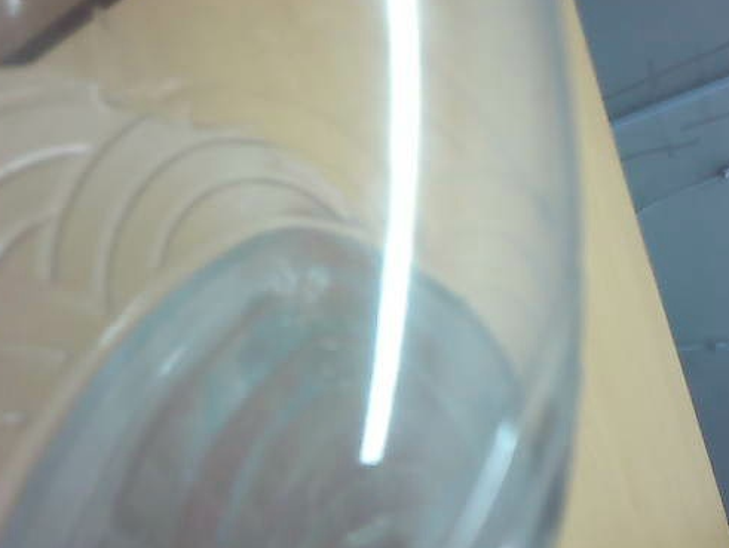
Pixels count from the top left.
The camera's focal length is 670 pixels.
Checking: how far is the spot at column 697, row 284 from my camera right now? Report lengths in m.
1.654 m
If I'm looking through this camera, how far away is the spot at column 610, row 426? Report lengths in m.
0.432 m
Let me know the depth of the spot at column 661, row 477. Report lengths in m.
0.479 m
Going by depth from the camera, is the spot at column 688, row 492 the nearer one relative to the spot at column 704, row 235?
yes
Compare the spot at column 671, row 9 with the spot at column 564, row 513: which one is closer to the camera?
the spot at column 564, row 513
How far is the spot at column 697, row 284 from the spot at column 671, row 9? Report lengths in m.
0.687 m
